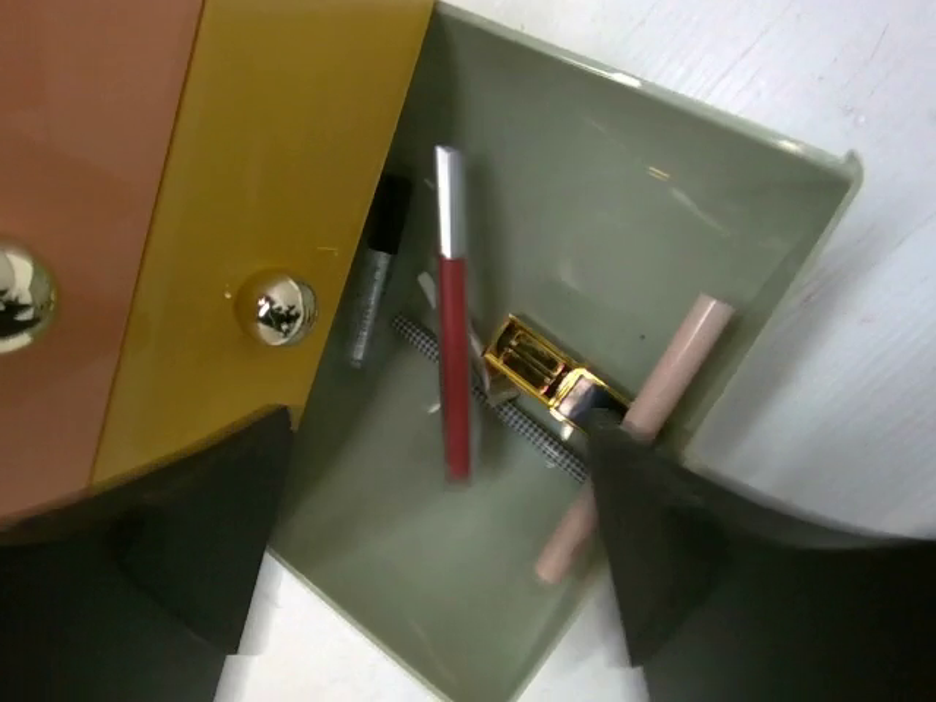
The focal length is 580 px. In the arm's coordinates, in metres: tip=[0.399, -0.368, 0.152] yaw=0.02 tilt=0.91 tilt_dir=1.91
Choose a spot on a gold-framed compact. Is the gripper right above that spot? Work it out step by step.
Gold-framed compact: at (541, 369)
Spot straight below the gripper: (532, 390)
Offset right in the image ~ 0.004 m
Offset up in the image ~ 0.009 m
Image right, in the arm's axes = (cos(yaw), sin(yaw)) = (cos(0.02), sin(0.02)) = (1.000, 0.020)
Image up, in the arm's axes = (-sin(yaw), cos(yaw)) = (-0.020, 1.000)
Move = offset right * image right + offset up * image up = 0.004 * (1.000, 0.020) + 0.009 * (-0.020, 1.000) = (0.004, 0.009) m
New position = tip + move = (0.399, -0.368) + (0.004, 0.009) = (0.403, -0.359) m
Distance to move = sqrt(0.004**2 + 0.009**2) = 0.010 m
Lined up (within 0.02 m)? 0.010 < 0.02, so yes
